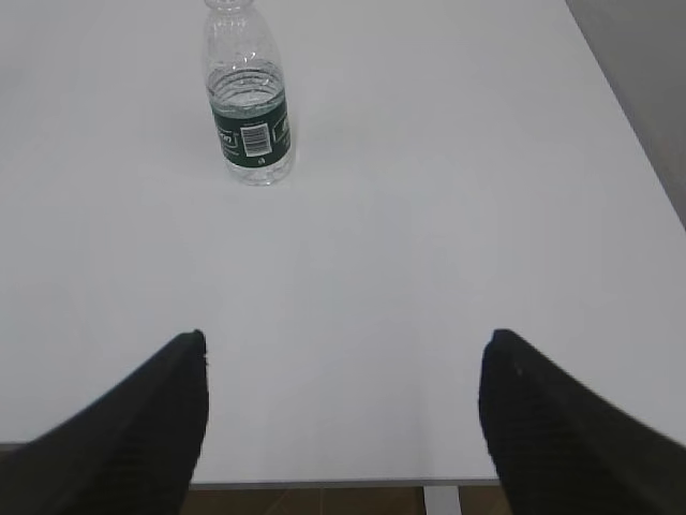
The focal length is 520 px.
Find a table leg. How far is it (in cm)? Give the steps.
Location: (442, 499)
Edges: (424, 499), (459, 499)
Size in pixels = 459 − 424 = 35 px
True size ≈ 1.9 cm
Depth = focal length × true size / size in pixels = 520 × 1.9 / 35 = 28.2 cm
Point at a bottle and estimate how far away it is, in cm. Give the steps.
Location: (249, 102)
Edges: (207, 96), (284, 85)
Size in pixels = √((284 − 207)² + (96 − 85)²) = 78 px
True size ≈ 5.7 cm
Depth = focal length × true size / size in pixels = 520 × 5.7 / 78 = 38.0 cm
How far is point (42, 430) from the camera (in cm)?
32.3
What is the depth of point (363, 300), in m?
0.383
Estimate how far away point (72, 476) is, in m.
0.067
